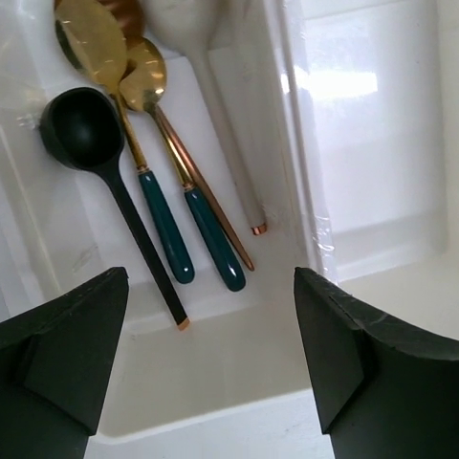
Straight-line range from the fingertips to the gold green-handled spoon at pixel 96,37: 15 cm.
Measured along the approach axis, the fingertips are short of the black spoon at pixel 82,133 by 10 cm.
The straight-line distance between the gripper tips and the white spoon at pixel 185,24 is 15 cm.
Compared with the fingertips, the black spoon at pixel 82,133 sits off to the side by 8 cm left.
